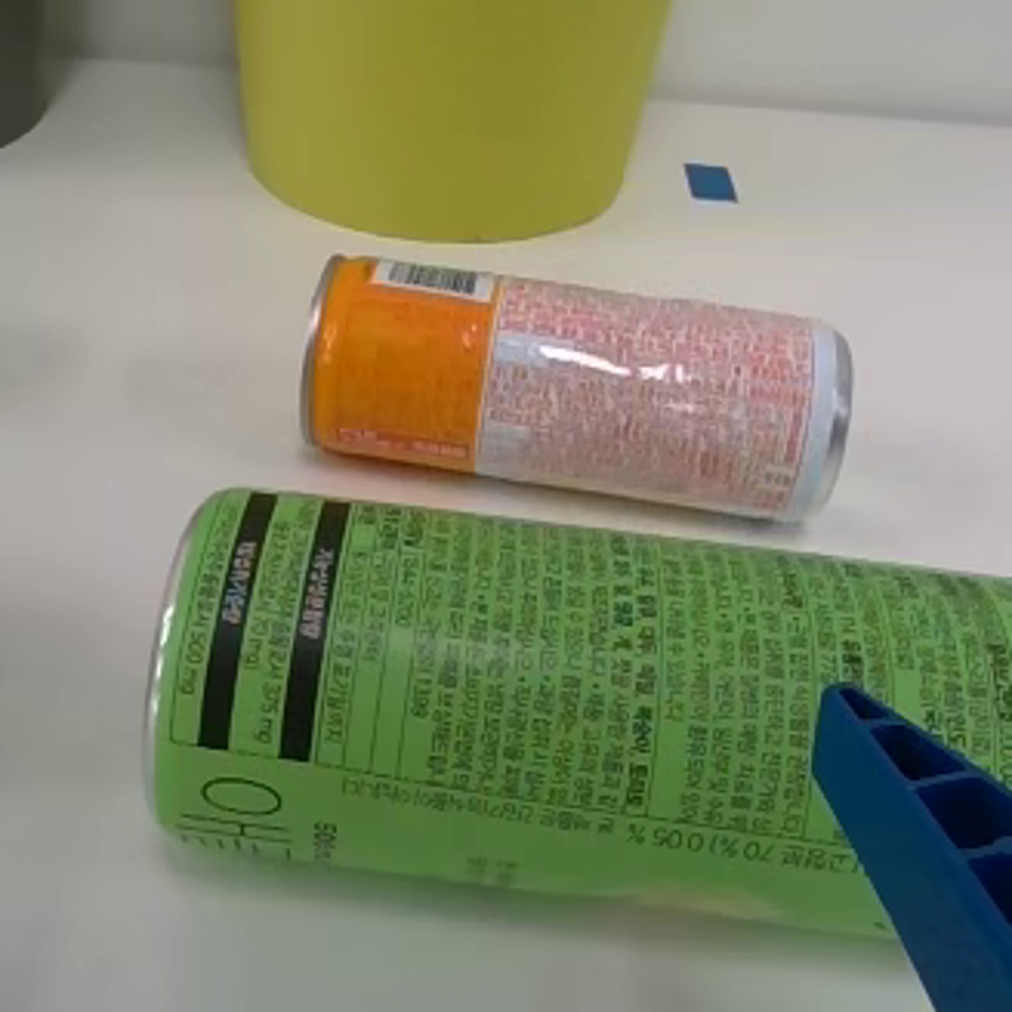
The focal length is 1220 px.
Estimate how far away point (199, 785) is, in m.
0.194
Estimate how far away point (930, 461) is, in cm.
34.5
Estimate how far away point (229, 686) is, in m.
0.191
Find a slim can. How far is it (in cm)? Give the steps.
Position in the image: (692, 402)
Edges: (306, 345), (846, 427)
Size in the image = sqrt((846 - 306)^2 + (427 - 345)^2) = 546 px
Actual size ≈ 13.2 cm
Depth = focal length * actual size / size in the image = 1220 * 13.2 / 546 = 29.5 cm
